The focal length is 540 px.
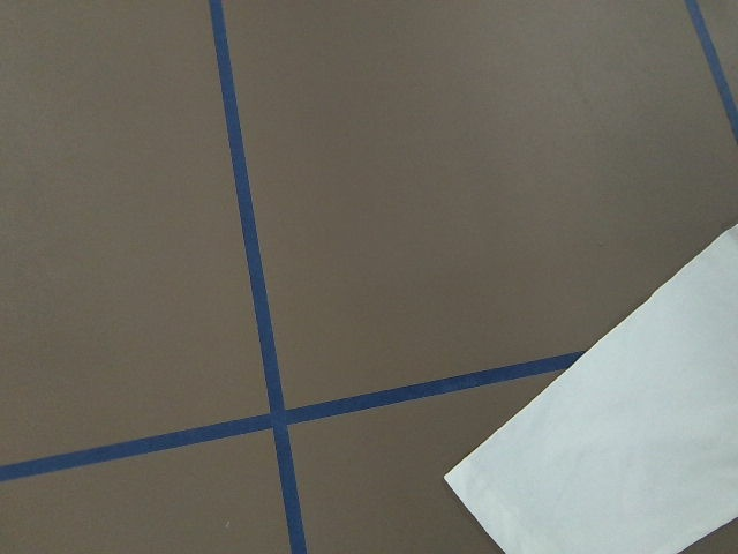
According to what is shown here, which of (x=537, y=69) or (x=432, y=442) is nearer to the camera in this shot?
(x=432, y=442)

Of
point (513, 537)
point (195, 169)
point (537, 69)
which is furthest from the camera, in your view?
point (537, 69)

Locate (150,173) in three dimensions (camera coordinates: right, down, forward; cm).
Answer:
(-16.2, -7.9, 39.7)

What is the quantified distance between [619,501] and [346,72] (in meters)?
0.373

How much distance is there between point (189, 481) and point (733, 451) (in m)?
0.379

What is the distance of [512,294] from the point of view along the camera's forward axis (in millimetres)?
394

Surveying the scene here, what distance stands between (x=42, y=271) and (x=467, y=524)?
0.342m

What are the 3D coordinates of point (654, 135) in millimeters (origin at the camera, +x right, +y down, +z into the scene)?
(228, -116, 428)

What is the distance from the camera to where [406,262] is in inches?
15.54

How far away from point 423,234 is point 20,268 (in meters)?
0.289

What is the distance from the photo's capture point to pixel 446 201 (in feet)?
1.333

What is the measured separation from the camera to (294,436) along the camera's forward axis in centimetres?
36.5

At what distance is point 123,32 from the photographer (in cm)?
41.9

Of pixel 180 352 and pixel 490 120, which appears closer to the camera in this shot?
pixel 180 352

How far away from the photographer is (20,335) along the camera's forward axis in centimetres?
36.8

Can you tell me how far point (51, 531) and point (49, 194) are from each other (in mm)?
231

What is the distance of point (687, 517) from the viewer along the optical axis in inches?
14.47

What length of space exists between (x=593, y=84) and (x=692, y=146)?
93 mm

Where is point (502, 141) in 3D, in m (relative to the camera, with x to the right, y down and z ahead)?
(0.104, -0.108, 0.419)

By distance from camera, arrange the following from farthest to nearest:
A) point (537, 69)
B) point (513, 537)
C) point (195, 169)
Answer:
point (537, 69) > point (195, 169) > point (513, 537)

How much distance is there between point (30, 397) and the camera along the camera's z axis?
360 millimetres

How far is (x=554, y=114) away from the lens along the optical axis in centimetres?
42.7
